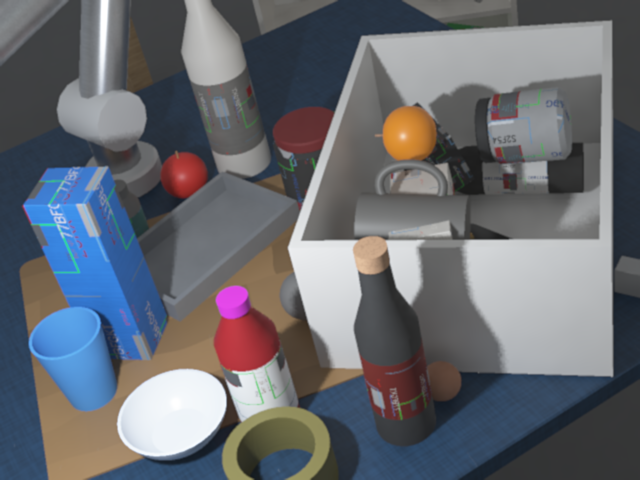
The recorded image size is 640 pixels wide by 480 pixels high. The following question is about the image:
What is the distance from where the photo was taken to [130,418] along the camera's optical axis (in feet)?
3.495

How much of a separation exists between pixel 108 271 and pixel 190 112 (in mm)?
535

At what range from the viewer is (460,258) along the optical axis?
3.147 ft

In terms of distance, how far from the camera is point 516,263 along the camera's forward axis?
949 millimetres

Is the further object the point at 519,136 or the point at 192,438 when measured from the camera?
the point at 519,136

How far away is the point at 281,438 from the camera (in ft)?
3.343

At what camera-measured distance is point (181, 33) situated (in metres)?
3.699

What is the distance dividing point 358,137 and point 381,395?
0.375m

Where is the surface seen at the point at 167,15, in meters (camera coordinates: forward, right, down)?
(3.832, -0.566, -0.833)

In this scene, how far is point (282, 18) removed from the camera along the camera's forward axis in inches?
97.66

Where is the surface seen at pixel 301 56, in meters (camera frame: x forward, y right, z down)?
(1.629, -0.029, -0.289)

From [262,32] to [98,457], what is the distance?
1.497 m

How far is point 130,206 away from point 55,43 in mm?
2744

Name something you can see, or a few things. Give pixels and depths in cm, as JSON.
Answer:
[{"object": "cup", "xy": [80, 368], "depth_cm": 106.8}, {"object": "tray", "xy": [212, 239], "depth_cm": 130.3}]

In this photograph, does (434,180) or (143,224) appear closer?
(434,180)

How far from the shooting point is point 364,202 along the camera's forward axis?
1079 millimetres

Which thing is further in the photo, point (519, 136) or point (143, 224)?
point (143, 224)

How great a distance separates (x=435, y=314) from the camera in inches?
39.93
